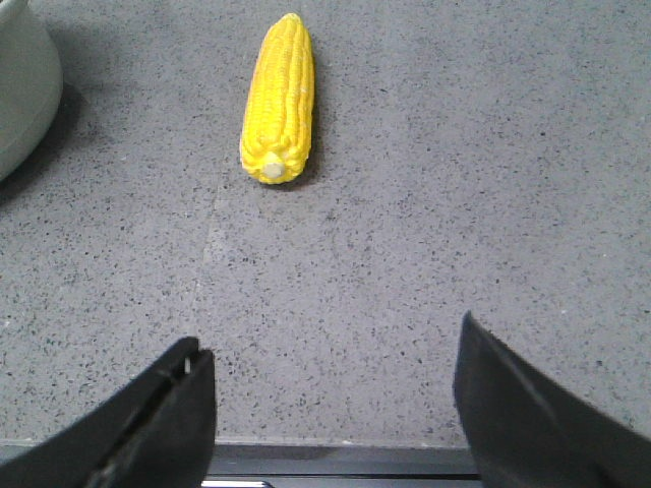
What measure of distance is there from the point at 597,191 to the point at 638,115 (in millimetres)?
84

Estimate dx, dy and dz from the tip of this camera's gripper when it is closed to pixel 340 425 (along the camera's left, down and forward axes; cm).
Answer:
(-0.6, 6.9, 14.7)

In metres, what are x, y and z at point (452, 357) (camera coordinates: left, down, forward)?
(-0.072, 0.069, 0.279)

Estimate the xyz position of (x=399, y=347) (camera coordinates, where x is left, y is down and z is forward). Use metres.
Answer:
(-0.044, 0.065, 0.285)

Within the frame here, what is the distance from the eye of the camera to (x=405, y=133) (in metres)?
0.380

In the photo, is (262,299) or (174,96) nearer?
(262,299)

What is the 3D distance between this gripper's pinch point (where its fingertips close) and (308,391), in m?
0.168

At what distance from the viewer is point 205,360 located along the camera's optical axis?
0.358ft

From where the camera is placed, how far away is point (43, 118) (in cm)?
37.8

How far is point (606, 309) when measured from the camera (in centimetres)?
28.7

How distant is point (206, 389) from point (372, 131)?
303 mm

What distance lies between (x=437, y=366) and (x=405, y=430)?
1.54 inches

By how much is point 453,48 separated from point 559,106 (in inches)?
4.14

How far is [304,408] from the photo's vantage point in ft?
0.886

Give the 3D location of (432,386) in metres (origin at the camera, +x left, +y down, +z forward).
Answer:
(-0.060, 0.083, 0.271)

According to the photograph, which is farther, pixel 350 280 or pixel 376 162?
pixel 376 162

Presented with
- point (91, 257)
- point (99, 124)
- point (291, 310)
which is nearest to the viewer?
point (291, 310)

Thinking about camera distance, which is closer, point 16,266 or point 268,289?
point 268,289

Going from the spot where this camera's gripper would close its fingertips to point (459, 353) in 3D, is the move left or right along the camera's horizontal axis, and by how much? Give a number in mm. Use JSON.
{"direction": "right", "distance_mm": 28}

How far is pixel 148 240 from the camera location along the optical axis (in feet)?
1.125

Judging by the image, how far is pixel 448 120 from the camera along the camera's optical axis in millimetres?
383

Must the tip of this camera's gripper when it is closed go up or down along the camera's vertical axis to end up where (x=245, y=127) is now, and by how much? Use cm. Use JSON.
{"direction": "up", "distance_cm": 10.3}

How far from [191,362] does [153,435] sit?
2.0 centimetres

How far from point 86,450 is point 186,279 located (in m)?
0.258

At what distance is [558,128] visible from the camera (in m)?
0.369

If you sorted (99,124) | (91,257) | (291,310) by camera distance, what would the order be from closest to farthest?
(291,310), (91,257), (99,124)

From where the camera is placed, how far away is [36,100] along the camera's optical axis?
1.212 feet
